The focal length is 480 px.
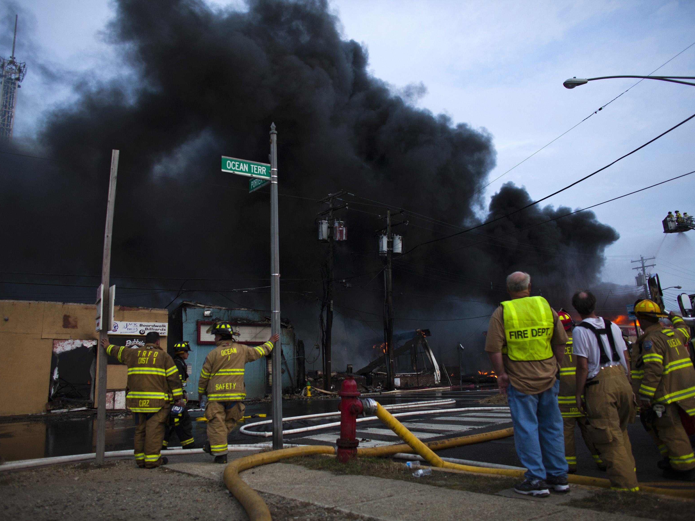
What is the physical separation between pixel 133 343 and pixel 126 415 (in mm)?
3435

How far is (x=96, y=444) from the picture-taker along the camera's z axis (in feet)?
17.5

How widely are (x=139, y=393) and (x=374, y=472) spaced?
2.55m

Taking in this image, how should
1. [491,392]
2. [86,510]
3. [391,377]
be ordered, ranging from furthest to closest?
[391,377] → [491,392] → [86,510]

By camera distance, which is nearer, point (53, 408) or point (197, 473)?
point (197, 473)

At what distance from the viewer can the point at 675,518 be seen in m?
2.41

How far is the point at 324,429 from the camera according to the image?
310 inches

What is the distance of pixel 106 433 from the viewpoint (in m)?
9.22

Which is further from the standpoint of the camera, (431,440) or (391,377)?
(391,377)

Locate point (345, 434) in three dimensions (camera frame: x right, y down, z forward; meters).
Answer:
(-0.02, 1.60, 4.38)

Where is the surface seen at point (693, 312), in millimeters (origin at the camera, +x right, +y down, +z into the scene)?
(3922, 591, 5478)

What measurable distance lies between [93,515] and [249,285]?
34.6 meters

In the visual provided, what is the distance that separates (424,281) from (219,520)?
39483 mm

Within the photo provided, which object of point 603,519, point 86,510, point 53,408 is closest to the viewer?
point 603,519

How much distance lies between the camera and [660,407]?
3762mm

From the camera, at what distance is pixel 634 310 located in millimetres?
4145

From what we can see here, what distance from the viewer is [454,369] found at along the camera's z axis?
28.2 metres

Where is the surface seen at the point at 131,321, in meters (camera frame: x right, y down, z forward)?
(-7.78, 2.22, 17.04)

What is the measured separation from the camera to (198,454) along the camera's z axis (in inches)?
226

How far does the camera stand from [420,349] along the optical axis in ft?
95.8

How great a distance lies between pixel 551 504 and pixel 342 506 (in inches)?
49.5

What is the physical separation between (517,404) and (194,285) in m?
29.5
